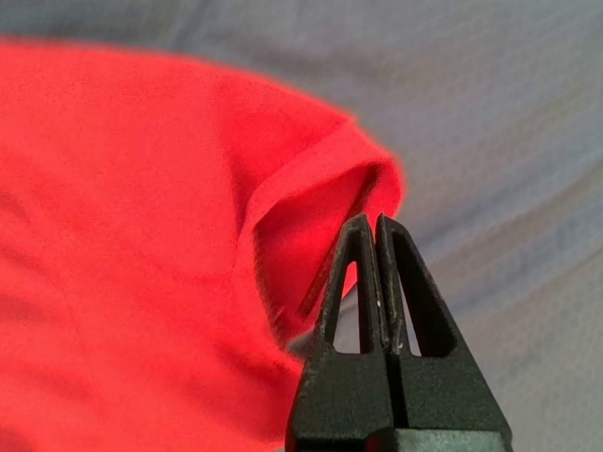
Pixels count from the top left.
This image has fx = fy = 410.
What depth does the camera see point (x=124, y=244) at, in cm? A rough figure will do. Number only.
15
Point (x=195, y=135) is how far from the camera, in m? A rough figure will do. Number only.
0.15
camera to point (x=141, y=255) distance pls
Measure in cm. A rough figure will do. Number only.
15
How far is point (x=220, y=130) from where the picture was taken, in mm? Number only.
155
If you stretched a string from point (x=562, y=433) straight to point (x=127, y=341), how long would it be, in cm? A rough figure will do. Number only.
24
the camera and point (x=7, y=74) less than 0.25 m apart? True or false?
True.
